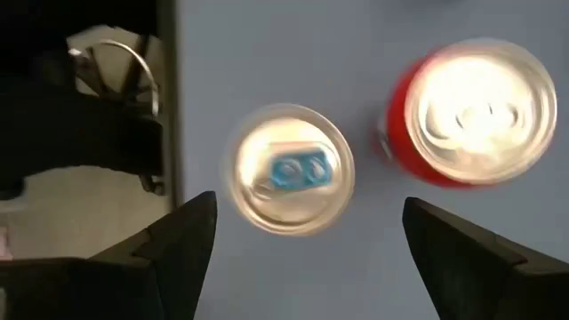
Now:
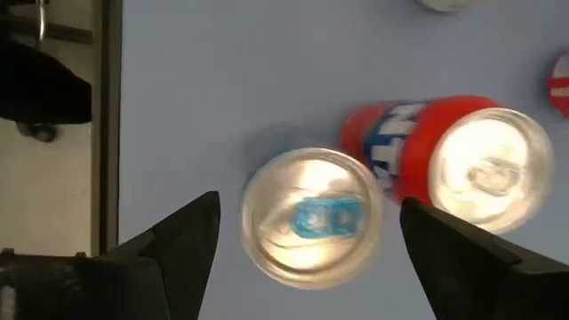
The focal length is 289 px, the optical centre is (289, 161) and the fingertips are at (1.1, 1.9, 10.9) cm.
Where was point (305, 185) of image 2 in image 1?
[279, 139]
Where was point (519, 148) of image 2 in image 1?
[521, 89]
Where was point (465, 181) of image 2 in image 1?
[457, 127]
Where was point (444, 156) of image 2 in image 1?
[426, 103]
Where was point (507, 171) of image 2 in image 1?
[505, 112]
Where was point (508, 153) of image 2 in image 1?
[509, 96]
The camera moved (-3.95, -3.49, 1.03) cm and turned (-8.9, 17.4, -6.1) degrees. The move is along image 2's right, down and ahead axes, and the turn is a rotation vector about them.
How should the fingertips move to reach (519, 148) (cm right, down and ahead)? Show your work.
In image 1: (521, 89)
Lens distortion: small
With the camera's turn undone = (521, 89) rotated by (8.9, -17.4, 6.1) degrees = (415, 74)
Shift in x = 415 - 519 = -104 px
Pixels from centre = 415 - 289 = 126 px
Depth = (focal length · move right - pixels from centre · move ahead) / shift = (289 · (-3.95) - 126 · 1.03) / (-104) = (-1141.55 - 129.78) / (-104) = -1271.33 / (-104) = 12.2 cm
Right of the camera ≈ 9.9 cm
Down from the camera ≈ -0.6 cm
From the fingertips = (right, down, depth) - fingertips = (9.9, -0.6, 12.2) - (1.1, 1.9, 10.9) = (8.8, -2.5, 1.3) cm
If I closed now, would that point be between the fingertips? no
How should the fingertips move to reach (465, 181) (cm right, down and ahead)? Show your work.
In image 1: (457, 127)
Lens distortion: small
With the camera's turn undone = (457, 127) rotated by (8.9, -17.4, 6.1) degrees = (362, 99)
Shift in x = 362 - 465 = -103 px
Pixels from centre = 362 - 289 = 73 px
Depth = (focal length · move right - pixels from centre · move ahead) / shift = (289 · (-3.95) - 73 · 1.03) / (-103) = (-1141.55 - 75.19) / (-103) = -1216.74 / (-103) = 11.8 cm
Right of the camera = (x - centre x) · depth / focal length = (465 - 289) · 11.8 / 289 = 7.2 cm
Down from the camera = (y - centre y) · depth / focal length = (181 - 161) · 11.8 / 289 = 0.8 cm
From the fingertips = (right, down, depth) - fingertips = (7.2, 0.8, 11.8) - (1.1, 1.9, 10.9) = (6.1, -1.1, 0.9) cm
If I closed now, would that point be between the fingertips? no
